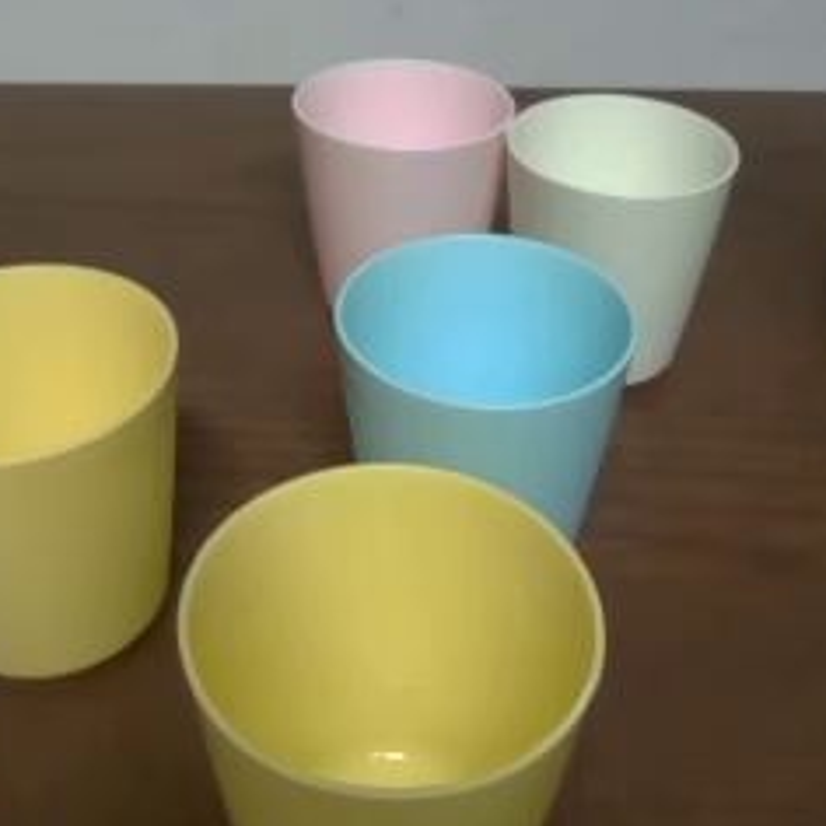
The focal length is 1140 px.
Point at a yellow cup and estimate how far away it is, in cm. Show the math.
Location: (5, 397)
Edge pixels: (5, 267), (5, 673)
Apparent size = 673 - 267 = 406 px
True size ≈ 10.0 cm
Distance = focal length × true size / apparent size = 1140 × 10.0 / 406 = 28.1 cm
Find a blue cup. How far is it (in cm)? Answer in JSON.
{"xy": [484, 327], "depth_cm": 32.2}
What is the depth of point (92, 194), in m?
0.498
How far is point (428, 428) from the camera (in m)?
0.263
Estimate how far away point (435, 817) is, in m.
0.179
